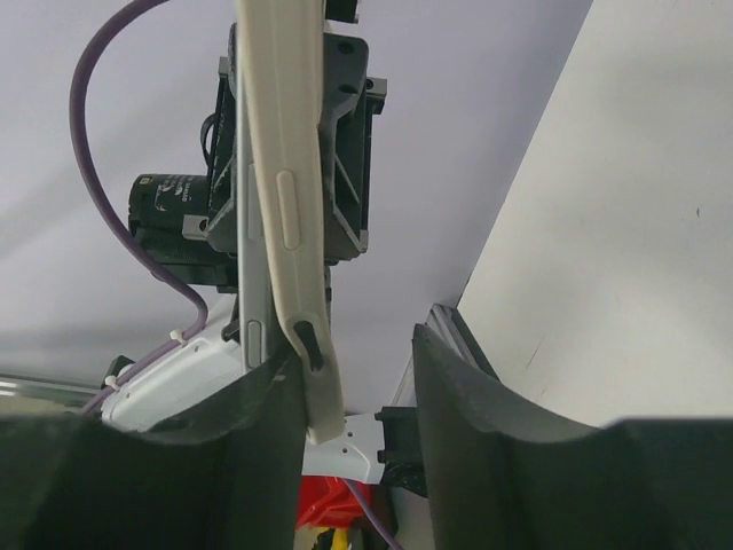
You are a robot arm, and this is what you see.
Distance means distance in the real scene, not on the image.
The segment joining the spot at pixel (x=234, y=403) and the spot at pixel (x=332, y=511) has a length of 840 millimeters.
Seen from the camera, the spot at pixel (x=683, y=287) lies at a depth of 347 millimeters.
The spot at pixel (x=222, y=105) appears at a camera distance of 205 millimeters.
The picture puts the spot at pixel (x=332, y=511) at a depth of 820 millimeters.
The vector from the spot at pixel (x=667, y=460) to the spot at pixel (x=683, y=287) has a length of 388 millimeters.
